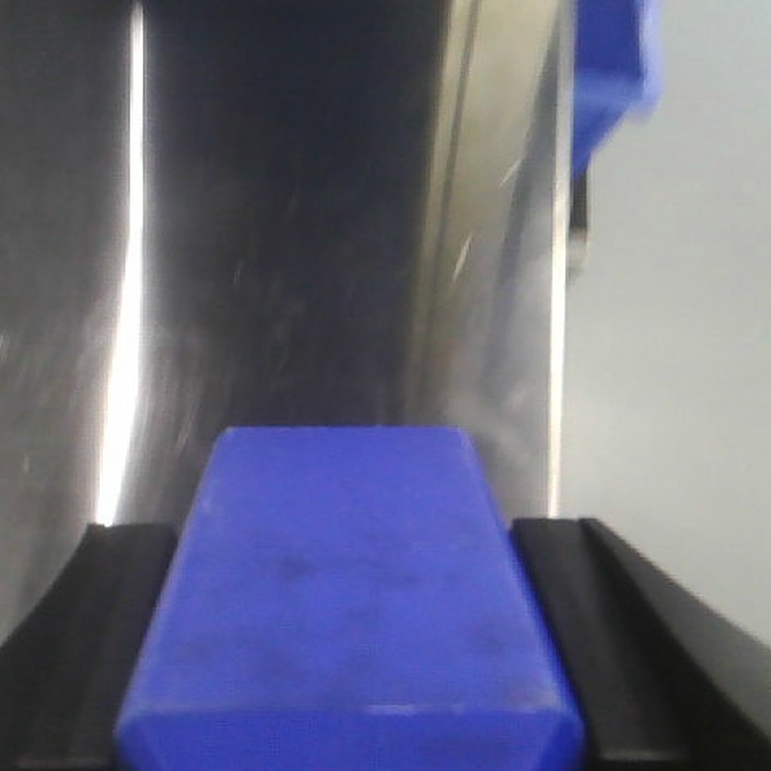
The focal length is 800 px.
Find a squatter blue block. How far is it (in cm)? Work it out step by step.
Pixel: (349, 625)
Edge pixels: (161, 599), (534, 599)
Size in the image = 534 - 161 = 373 px
True size ≈ 4.0 cm
Depth = focal length · true size / size in the image = 800 · 4.0 / 373 = 8.6 cm
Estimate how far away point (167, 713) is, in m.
0.070
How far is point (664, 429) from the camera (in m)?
0.939
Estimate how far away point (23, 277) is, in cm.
26.7
